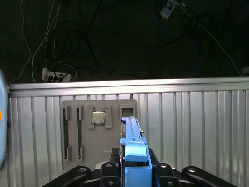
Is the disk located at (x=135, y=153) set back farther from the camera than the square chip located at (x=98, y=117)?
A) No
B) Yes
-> A
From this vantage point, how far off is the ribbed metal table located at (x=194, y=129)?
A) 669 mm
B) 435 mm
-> B
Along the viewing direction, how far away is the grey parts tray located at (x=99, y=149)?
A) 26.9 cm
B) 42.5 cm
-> B
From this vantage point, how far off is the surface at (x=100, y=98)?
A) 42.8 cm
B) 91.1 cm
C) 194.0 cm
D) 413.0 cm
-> A
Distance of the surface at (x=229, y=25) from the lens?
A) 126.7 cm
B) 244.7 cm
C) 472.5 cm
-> A
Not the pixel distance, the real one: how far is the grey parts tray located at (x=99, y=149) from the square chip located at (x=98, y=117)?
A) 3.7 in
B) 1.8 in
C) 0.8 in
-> A
